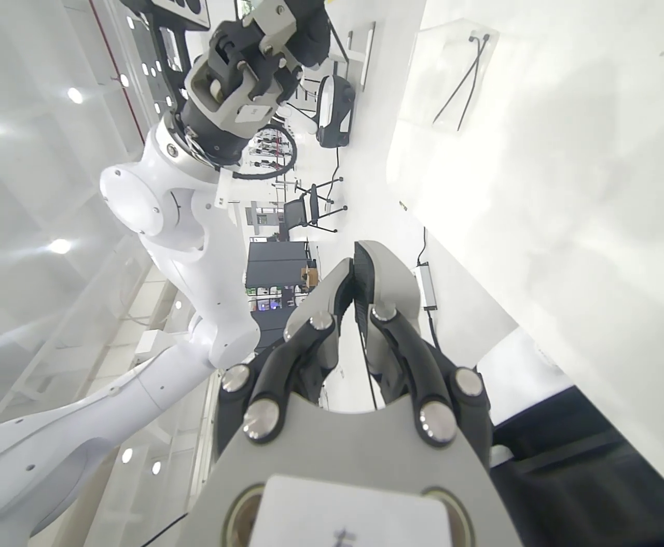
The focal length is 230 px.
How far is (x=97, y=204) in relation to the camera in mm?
4304

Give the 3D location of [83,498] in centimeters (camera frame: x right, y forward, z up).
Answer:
(-371.8, 312.2, -336.4)

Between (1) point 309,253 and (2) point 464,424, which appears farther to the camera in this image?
(1) point 309,253

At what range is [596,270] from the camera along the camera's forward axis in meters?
0.160

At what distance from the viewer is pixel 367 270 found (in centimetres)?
10.7

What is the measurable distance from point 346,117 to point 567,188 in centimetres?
269.0

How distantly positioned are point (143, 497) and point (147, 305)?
127.63 inches

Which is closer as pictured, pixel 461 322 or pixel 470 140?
pixel 470 140

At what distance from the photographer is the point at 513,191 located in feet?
0.694

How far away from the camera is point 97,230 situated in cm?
427.0

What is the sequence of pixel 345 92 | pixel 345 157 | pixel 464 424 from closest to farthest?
pixel 464 424 → pixel 345 92 → pixel 345 157

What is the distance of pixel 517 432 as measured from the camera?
535 mm

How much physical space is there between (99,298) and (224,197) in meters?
6.026

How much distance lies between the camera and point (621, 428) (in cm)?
14.8

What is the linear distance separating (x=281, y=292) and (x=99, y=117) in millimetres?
4839

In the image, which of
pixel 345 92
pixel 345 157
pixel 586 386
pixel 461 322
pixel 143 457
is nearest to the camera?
pixel 586 386

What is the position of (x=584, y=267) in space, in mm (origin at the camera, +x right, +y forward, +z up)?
(166, 165, -8)

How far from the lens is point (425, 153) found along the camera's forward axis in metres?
0.327

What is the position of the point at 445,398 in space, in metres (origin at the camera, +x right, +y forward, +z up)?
(0.026, 0.063, -0.039)

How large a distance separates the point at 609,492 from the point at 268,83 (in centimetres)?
70.6

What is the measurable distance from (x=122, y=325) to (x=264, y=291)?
2.893 m

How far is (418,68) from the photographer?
1.103ft

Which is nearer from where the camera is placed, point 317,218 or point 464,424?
point 464,424
